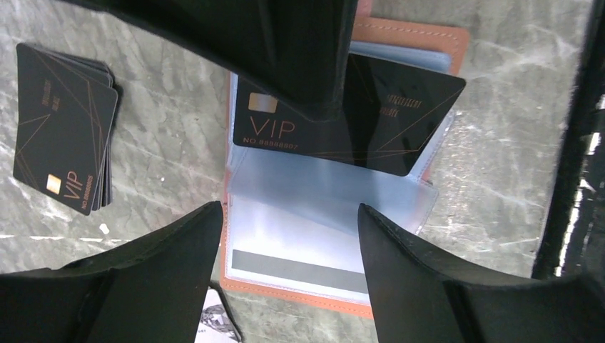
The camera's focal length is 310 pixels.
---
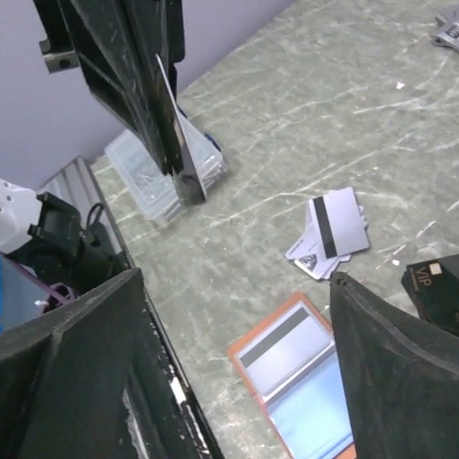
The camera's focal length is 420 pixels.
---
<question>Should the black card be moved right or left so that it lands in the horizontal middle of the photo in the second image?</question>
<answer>left</answer>
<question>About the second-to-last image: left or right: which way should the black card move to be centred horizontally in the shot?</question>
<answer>left</answer>
